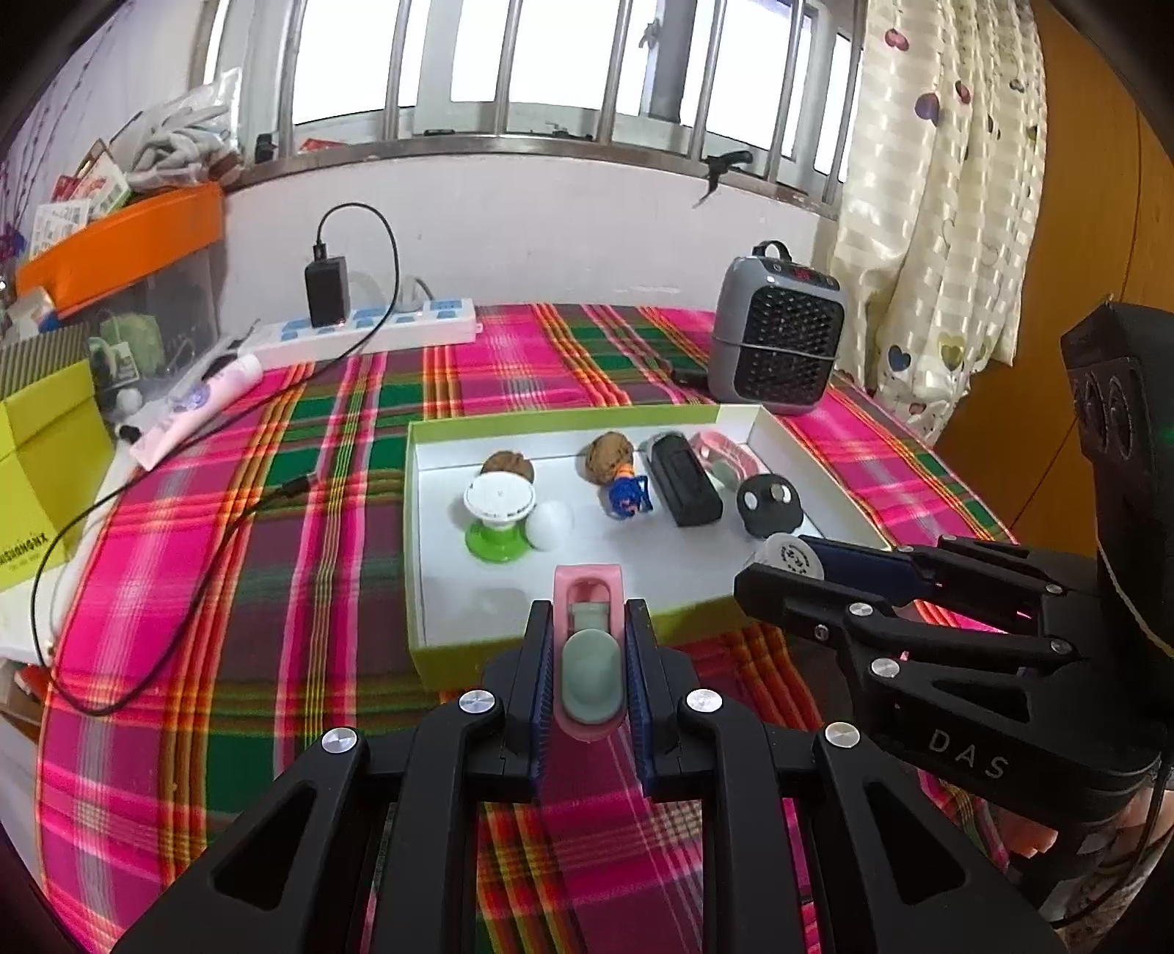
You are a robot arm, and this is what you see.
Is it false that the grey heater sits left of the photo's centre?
yes

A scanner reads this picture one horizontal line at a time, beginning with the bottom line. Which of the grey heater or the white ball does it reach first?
the white ball

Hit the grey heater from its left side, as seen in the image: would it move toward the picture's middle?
no

